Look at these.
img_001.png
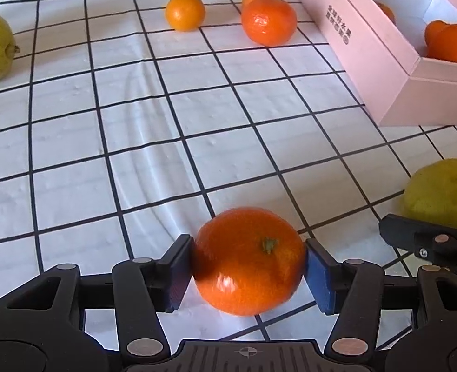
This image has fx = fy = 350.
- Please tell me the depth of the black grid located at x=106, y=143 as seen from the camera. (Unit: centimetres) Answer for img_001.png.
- 19.9 centimeters
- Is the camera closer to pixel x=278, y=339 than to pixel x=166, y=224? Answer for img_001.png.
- yep
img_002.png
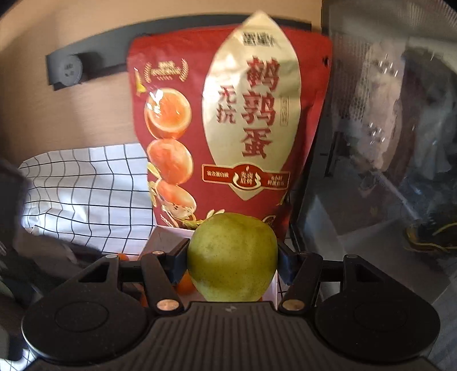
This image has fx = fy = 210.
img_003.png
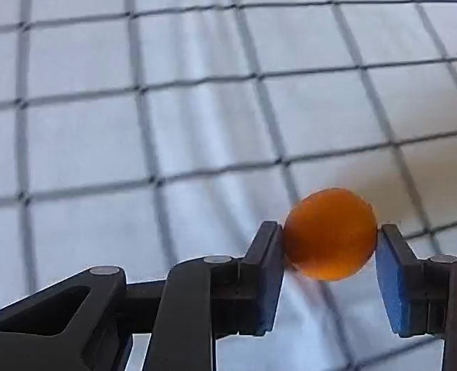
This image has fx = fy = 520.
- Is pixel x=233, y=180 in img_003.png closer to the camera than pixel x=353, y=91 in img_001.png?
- yep
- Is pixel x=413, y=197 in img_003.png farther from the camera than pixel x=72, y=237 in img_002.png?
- nope
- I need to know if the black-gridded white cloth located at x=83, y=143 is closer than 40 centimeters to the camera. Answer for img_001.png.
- yep
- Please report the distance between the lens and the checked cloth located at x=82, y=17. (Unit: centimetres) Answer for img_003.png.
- 20.7 centimeters
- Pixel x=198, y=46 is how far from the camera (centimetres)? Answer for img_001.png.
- 26.2 centimeters
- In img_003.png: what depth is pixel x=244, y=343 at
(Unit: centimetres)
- 16.0 centimeters
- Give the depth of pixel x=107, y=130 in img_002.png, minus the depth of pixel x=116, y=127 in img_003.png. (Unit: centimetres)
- 17.4 centimeters
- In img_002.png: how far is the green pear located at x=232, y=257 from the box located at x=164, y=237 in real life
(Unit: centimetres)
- 26.2 centimeters
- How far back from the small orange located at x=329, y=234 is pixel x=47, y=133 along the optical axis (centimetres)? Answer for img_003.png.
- 4.2 centimeters
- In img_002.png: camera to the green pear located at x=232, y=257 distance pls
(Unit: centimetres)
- 10.1 centimeters
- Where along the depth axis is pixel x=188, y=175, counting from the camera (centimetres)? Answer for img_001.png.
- 19.6 centimeters
